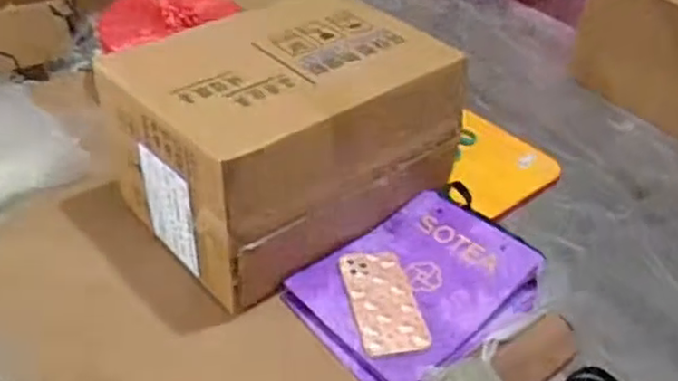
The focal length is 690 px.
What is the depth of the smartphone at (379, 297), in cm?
85.9
